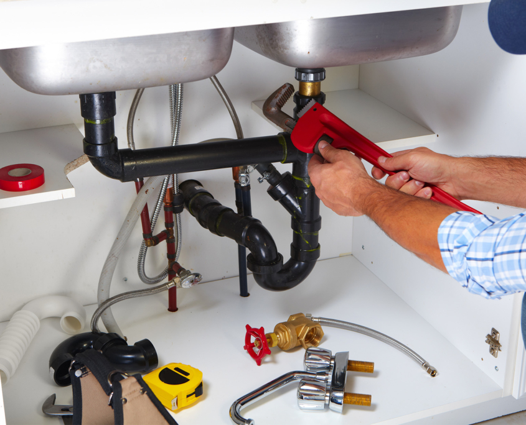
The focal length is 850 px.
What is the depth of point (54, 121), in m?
1.359
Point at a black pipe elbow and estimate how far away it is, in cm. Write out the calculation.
Position in the image: (251, 240)
Edge pixels: (179, 189), (305, 277)
Apparent size = sqrt((305 - 179)^2 + (277 - 189)^2) = 154 px
Actual size ≈ 24.1 cm
Depth = focal length * actual size / apparent size = 850 * 24.1 / 154 = 133.0 cm
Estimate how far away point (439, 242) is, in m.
0.918
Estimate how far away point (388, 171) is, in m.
1.134
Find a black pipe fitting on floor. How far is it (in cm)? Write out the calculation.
Position in the image: (108, 348)
Edge pixels: (49, 358), (156, 351)
Apparent size = sqrt((156 - 49)^2 + (358 - 351)^2) = 107 px
Actual size ≈ 16.4 cm
Depth = focal length * actual size / apparent size = 850 * 16.4 / 107 = 130.3 cm
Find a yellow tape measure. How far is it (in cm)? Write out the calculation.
Position in the image: (175, 384)
Edge pixels: (142, 378), (202, 387)
Apparent size = sqrt((202 - 142)^2 + (387 - 378)^2) = 61 px
Actual size ≈ 8.9 cm
Depth = focal length * actual size / apparent size = 850 * 8.9 / 61 = 124.0 cm
